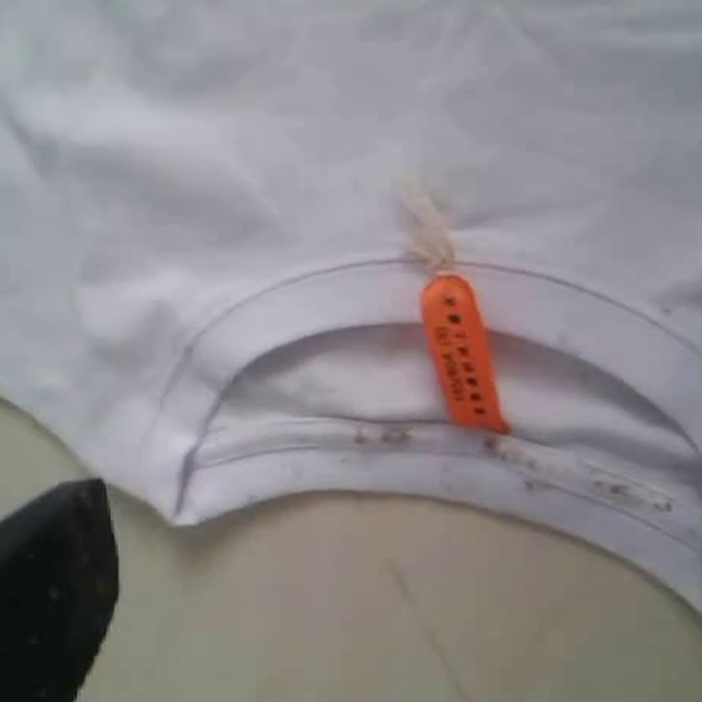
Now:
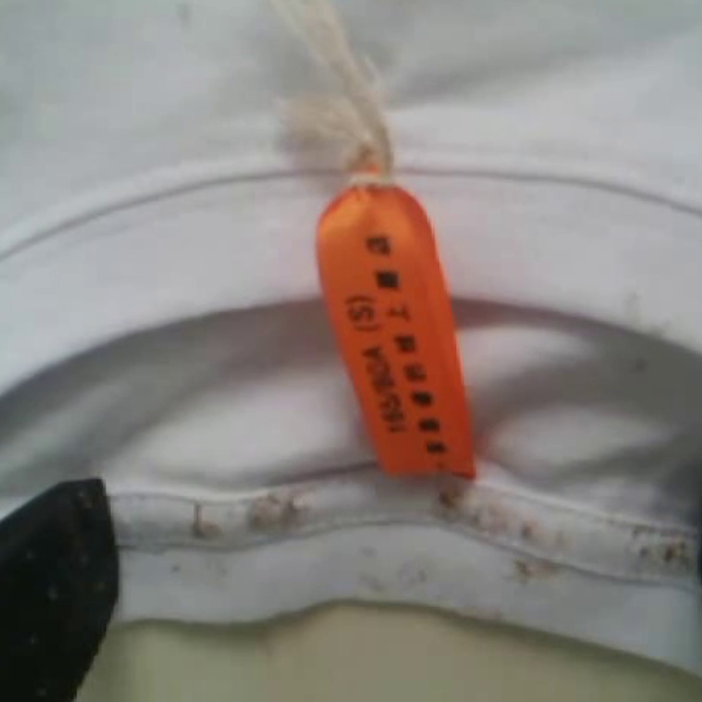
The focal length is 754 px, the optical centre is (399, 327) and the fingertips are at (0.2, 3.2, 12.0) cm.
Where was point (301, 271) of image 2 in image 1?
[409, 309]
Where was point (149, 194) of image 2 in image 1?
[334, 267]
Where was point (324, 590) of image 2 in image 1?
[421, 487]
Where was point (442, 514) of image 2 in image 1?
[486, 452]
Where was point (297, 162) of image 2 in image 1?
[405, 256]
